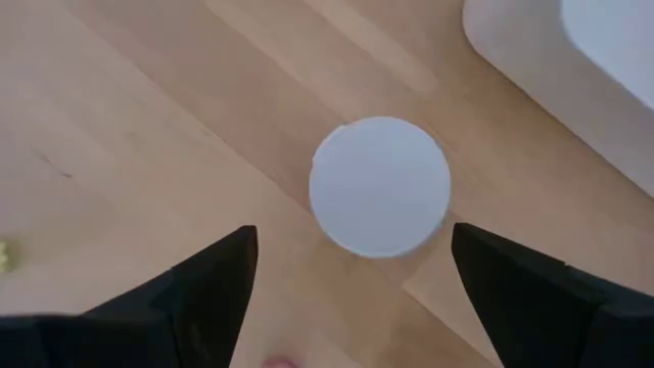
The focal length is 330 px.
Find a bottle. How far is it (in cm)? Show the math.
Pixel: (378, 184)
Edges: (310, 187), (451, 187)
Size in the image = 451 - 310 = 141 px
Physical size: about 4.4 cm
Distance from the camera = focal length * physical size / size in the image = 330 * 4.4 / 141 = 10.3 cm
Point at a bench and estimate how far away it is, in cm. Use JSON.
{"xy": [154, 134], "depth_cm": 17.9}
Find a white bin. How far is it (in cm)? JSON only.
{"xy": [572, 72], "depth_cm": 11.7}
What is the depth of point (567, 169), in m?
0.162
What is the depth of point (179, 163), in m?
0.179
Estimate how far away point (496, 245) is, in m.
0.088
